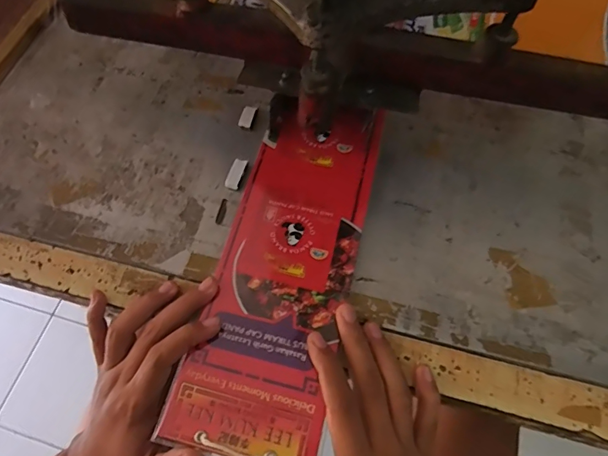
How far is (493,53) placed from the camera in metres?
0.325

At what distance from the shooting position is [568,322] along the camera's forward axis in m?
0.331

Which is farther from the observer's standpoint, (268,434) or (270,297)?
(270,297)

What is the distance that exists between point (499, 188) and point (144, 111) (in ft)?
1.109

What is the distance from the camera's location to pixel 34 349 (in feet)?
3.994

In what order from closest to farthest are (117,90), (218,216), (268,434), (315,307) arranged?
(268,434)
(315,307)
(218,216)
(117,90)

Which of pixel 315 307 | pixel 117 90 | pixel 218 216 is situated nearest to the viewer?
pixel 315 307

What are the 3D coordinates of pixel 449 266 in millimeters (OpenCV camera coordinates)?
(114, 30, 349)

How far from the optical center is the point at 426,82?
0.363 m

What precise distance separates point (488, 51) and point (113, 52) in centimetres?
37.6

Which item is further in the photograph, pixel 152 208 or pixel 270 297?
pixel 152 208

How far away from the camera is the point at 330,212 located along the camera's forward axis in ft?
1.199

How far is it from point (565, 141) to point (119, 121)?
0.420m

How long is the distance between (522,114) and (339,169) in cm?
19.0

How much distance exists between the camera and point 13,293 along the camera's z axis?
1.243m

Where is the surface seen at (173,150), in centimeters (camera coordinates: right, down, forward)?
(-12.2, -7.2, 39.7)

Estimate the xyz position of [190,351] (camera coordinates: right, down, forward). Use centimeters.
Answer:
(-8.3, 9.0, 31.1)

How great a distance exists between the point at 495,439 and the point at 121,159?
0.468 metres

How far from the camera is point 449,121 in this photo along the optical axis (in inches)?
16.54

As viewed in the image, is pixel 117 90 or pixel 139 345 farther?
pixel 117 90

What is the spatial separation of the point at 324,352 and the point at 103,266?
0.192 m

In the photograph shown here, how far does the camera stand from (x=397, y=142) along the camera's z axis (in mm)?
402

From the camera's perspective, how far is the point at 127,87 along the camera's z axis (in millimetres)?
433
